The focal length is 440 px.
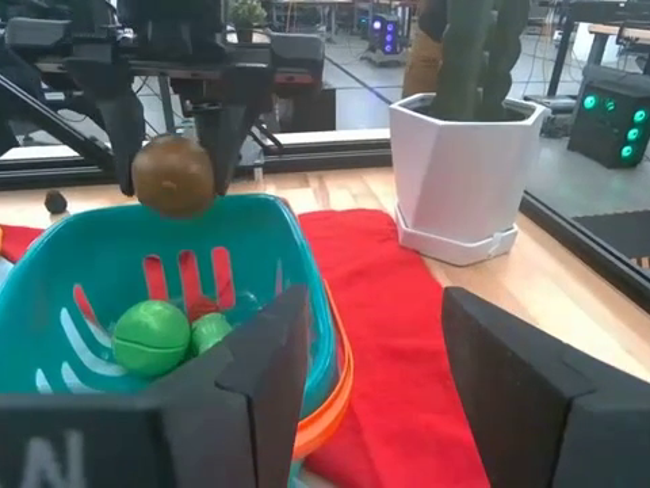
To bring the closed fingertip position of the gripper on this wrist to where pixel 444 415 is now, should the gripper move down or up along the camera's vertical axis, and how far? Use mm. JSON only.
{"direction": "down", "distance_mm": 91}

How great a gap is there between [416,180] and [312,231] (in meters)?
0.130

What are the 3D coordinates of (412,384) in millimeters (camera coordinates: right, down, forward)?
(60, 96, 301)

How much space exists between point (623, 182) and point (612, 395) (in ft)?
11.621

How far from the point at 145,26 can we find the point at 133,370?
216mm

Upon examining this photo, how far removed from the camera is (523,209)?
1.741ft

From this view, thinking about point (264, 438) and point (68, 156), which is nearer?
point (264, 438)

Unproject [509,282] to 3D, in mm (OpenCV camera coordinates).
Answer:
(173, 36, 408)

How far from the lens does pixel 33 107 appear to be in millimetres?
545

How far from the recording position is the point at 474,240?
426 mm

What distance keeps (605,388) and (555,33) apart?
4.987 metres

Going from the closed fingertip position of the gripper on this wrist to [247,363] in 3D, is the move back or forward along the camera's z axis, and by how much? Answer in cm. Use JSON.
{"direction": "back", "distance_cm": 4.1}

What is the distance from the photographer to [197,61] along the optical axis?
0.274 meters

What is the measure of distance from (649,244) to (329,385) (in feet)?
8.618

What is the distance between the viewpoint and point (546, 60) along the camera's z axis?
13.818 feet

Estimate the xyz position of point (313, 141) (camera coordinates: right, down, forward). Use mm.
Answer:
(-18, -165, 713)

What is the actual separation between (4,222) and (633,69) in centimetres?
442.2

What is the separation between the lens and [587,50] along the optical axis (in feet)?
11.970

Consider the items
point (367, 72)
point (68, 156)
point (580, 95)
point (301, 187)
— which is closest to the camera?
point (301, 187)

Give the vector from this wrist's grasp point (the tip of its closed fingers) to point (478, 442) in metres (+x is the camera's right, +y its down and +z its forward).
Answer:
(0.018, 0.022, -0.022)

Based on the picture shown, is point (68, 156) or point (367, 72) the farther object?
point (367, 72)

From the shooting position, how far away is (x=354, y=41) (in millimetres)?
4829

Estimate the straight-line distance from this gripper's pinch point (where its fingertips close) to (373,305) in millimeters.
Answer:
272

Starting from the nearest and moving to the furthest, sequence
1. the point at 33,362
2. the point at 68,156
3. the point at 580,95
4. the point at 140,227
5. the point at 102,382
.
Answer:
the point at 33,362 < the point at 102,382 < the point at 140,227 < the point at 68,156 < the point at 580,95

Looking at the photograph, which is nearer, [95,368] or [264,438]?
[264,438]

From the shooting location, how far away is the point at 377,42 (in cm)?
480.5

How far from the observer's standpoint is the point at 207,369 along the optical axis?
67mm
